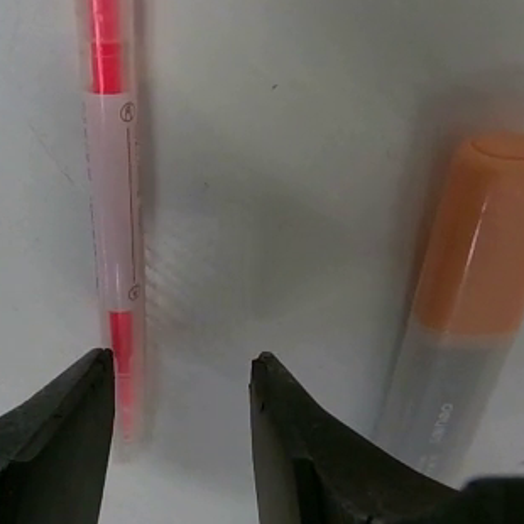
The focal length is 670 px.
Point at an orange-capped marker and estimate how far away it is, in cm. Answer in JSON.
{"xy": [513, 183], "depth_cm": 12.2}
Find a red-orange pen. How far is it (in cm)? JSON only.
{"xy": [114, 110], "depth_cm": 12.3}
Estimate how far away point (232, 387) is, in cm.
17.0
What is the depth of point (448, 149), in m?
0.13
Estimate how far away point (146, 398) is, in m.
0.17
